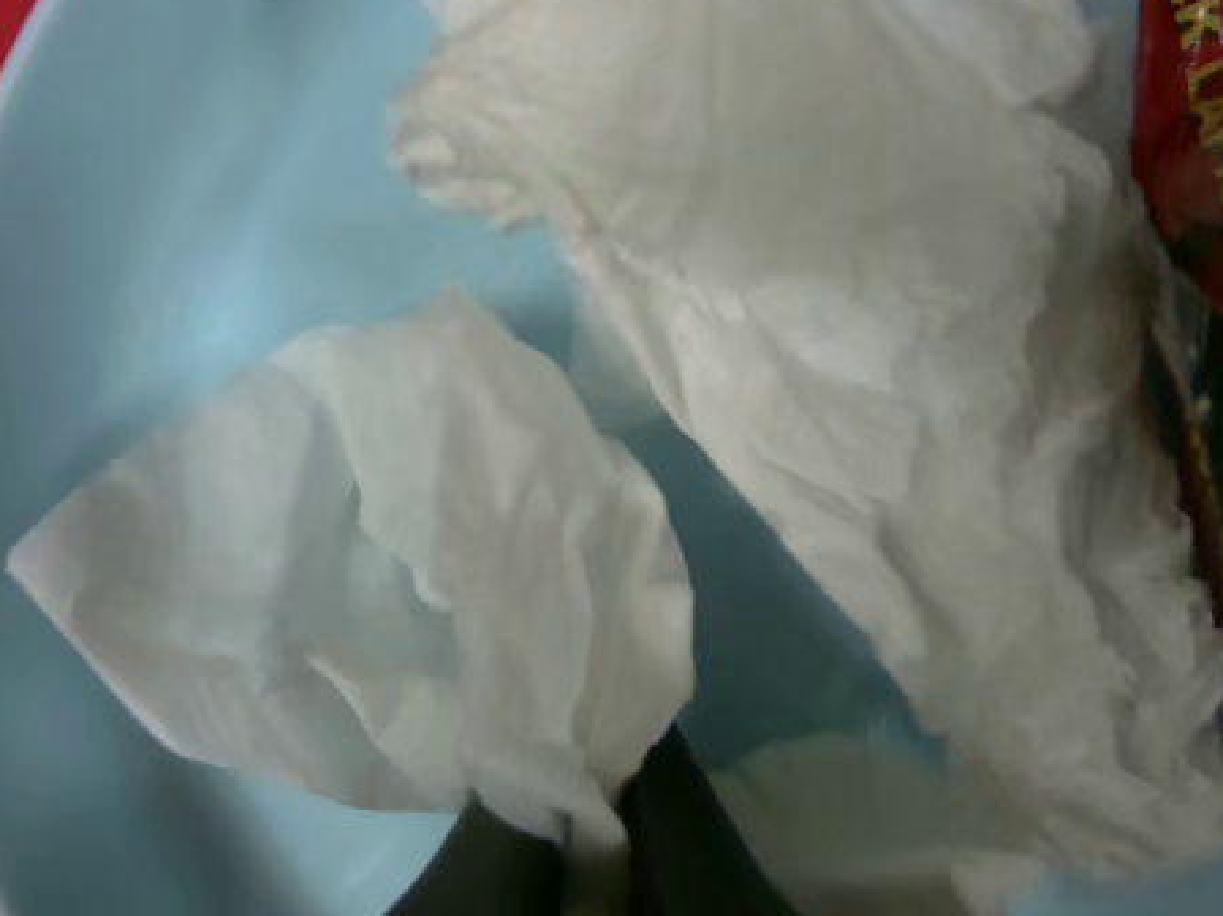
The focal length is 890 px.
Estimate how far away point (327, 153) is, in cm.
9.1
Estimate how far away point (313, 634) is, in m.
0.090
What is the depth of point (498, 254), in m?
0.093
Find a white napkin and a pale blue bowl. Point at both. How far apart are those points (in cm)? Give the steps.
White napkin: pixel (360, 577), depth: about 9.0 cm
Pale blue bowl: pixel (183, 221), depth: about 8.9 cm
Offset across the image: about 4.0 cm
Depth offset = 9.0 - 8.9 = 0.1 cm
Total distance = sqrt(offset across the image^2 + depth offset^2) = sqrt(4.0^2 + 0.1^2) = 4.0 cm
